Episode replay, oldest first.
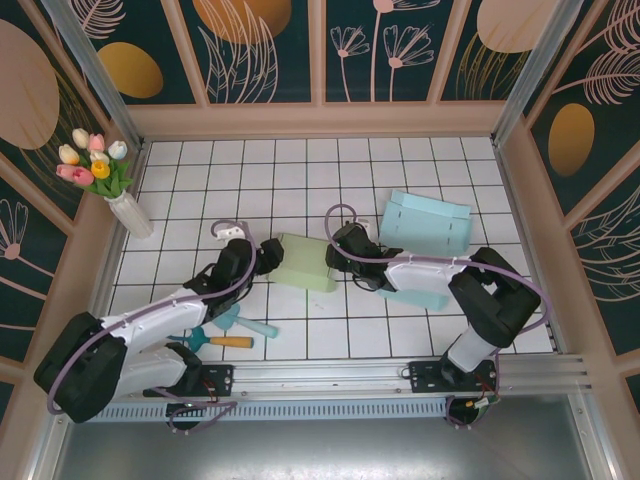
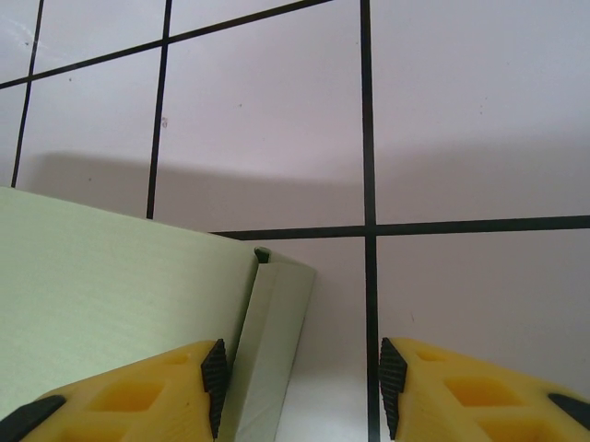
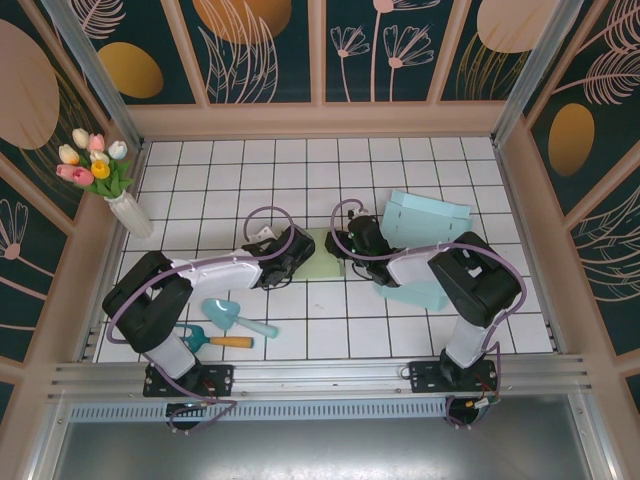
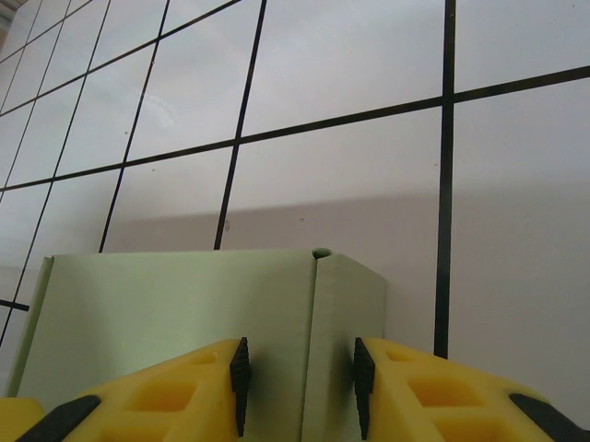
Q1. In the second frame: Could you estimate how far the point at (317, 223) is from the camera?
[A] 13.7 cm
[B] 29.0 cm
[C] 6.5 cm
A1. A

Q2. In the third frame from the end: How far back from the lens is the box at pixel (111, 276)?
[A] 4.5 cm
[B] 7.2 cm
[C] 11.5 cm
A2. C

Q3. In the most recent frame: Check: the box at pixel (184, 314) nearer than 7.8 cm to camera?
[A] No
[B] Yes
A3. A

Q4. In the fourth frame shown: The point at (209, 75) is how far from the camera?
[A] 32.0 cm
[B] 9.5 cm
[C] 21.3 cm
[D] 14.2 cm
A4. C

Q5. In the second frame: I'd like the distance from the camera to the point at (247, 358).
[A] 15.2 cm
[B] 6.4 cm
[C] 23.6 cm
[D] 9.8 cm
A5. D

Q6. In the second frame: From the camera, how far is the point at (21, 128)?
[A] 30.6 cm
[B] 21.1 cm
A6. B

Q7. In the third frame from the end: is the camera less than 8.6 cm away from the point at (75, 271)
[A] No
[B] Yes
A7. A

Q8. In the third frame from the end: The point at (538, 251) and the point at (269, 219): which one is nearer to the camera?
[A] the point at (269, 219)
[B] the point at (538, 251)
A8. B

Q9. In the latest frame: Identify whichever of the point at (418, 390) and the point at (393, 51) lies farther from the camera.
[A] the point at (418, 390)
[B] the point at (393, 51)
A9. B

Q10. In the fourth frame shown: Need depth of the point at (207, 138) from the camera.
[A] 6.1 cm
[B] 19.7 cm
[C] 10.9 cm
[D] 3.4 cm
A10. B

